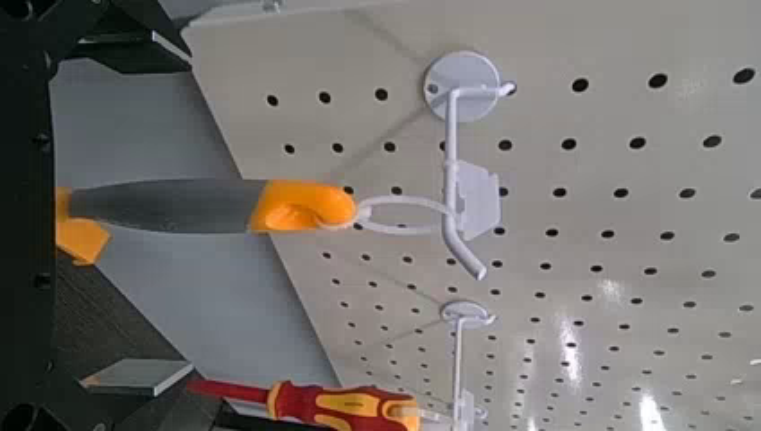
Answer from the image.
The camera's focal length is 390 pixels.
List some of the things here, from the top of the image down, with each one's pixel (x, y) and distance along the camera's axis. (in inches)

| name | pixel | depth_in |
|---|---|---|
| white metal pegboard hook | [463, 85] | 6.7 |
| orange and gray handle tool | [164, 205] | 5.0 |
| white pegboard | [621, 282] | 9.3 |
| white metal pegboard hook | [462, 315] | 11.3 |
| orange and gray handle tool | [363, 408] | 9.4 |

